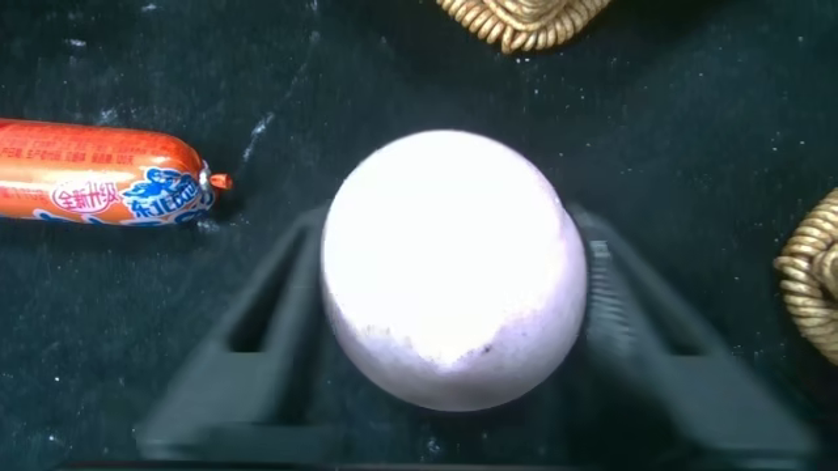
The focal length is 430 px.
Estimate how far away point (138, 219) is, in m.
0.120
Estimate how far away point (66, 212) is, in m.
0.119
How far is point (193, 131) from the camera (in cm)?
14.0
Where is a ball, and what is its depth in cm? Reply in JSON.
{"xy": [452, 255], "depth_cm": 8.1}
